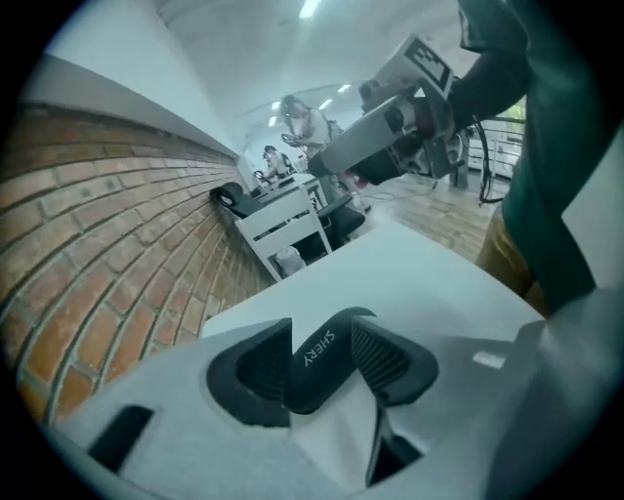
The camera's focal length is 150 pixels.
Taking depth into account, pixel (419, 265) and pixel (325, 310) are 20cm apart.
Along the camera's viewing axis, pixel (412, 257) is 26cm out.
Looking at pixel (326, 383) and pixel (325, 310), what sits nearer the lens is pixel (326, 383).
